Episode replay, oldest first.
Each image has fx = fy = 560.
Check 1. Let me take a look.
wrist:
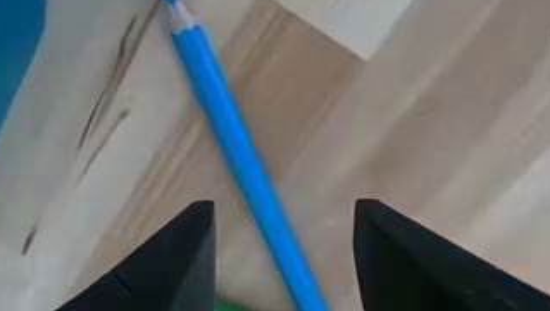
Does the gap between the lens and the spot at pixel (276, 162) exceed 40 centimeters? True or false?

False.

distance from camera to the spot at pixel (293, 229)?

16.0 centimeters.

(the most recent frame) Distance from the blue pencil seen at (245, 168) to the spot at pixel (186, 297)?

7.7 centimeters.

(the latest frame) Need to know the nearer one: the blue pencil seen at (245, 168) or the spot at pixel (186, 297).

The spot at pixel (186, 297).

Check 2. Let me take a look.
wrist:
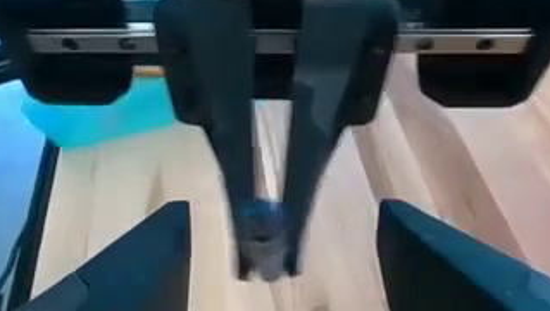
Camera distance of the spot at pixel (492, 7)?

17.8 centimeters.

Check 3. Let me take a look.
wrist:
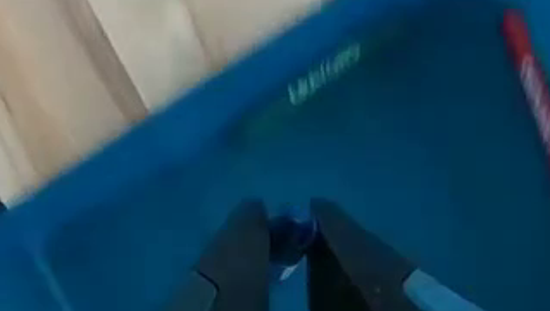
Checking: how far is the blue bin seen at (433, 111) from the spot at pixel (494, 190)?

3.7 centimeters.

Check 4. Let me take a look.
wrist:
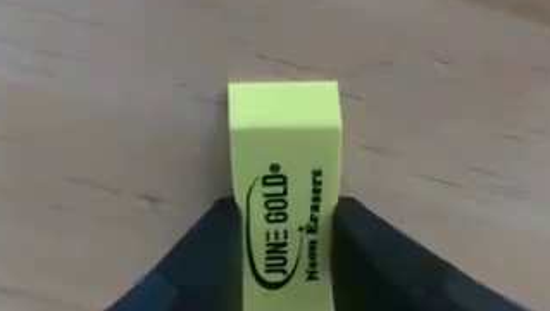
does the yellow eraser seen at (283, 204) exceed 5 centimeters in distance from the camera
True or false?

True.

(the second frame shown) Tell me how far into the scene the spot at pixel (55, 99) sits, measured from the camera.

20.6 centimeters.

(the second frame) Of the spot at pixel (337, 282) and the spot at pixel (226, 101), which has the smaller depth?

The spot at pixel (226, 101).

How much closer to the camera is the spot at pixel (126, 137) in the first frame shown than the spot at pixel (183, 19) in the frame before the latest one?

8.1 centimeters.

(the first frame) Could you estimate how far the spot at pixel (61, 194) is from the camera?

15.6 centimeters.

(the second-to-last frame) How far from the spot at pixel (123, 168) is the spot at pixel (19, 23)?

8.6 centimeters.

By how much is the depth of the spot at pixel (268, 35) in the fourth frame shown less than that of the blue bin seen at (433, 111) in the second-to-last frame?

12.3 centimeters.

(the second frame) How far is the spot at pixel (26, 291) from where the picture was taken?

49.5 centimeters.

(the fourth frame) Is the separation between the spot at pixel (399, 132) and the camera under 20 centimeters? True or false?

True.

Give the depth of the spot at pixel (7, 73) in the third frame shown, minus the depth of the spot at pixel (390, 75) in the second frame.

-32.4 centimeters.

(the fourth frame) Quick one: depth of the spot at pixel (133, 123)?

9.7 centimeters.

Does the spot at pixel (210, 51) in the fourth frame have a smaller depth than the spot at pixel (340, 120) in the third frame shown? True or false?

True.

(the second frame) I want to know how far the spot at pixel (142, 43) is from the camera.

18.8 centimeters.

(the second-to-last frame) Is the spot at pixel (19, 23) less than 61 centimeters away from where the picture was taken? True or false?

True.

